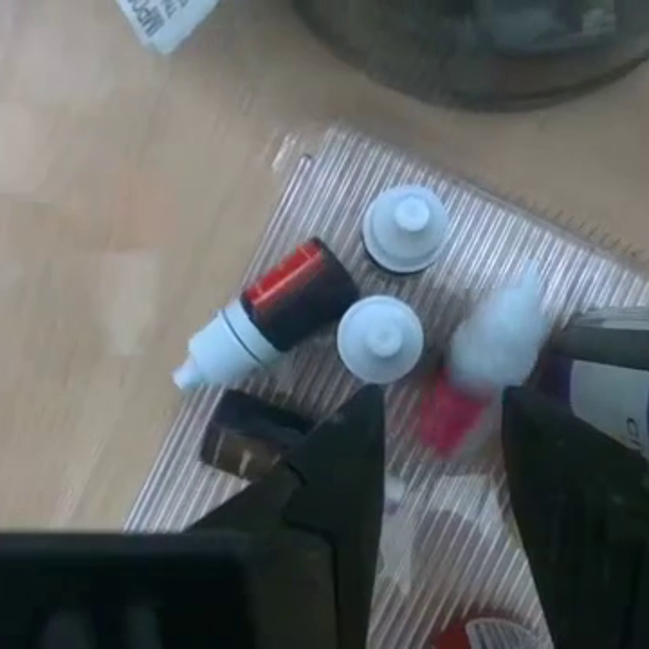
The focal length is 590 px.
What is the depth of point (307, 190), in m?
0.153
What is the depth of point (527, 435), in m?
0.090
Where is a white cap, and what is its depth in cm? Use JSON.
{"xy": [381, 327], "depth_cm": 11.4}
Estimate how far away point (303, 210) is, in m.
0.153
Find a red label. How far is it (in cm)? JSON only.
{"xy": [300, 267], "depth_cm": 13.1}
